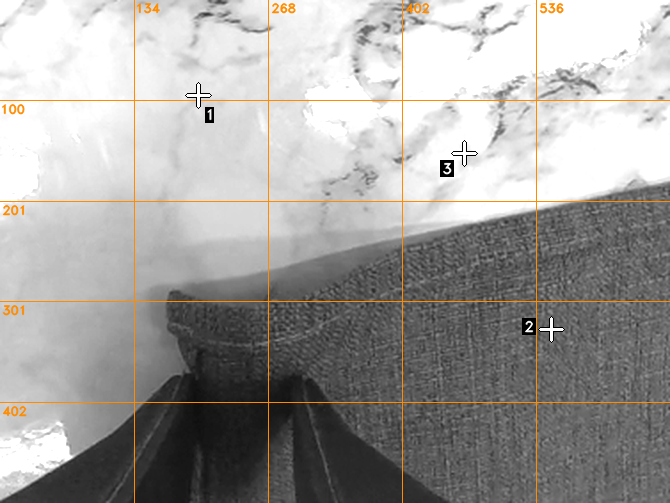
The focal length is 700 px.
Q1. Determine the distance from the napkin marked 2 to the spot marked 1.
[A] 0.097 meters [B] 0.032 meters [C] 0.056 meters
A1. A

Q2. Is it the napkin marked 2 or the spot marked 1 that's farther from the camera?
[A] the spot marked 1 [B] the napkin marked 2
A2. B

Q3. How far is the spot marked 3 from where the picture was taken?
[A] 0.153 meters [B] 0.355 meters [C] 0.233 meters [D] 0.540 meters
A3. A

